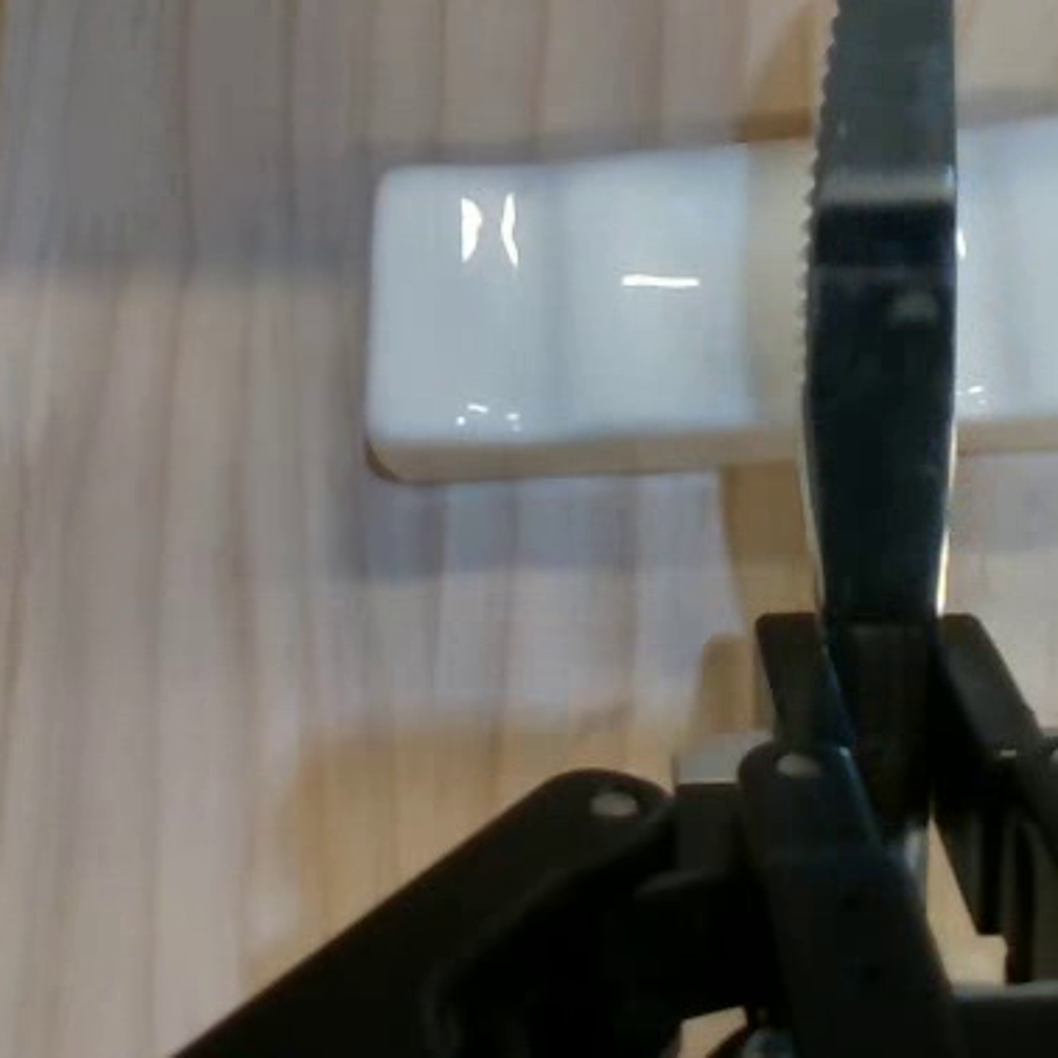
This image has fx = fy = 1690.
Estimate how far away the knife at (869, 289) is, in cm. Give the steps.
Real span ≈ 1.3 cm
Edge pixels: (806, 288), (952, 291)
Apparent span = √((952 - 806)² + (291 - 288)²) = 146 px
Depth = focal length × real span / apparent span = 1690 × 1.3 / 146 = 15.0 cm
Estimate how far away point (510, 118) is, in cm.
25.7
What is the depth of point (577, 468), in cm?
23.8
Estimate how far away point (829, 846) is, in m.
0.12
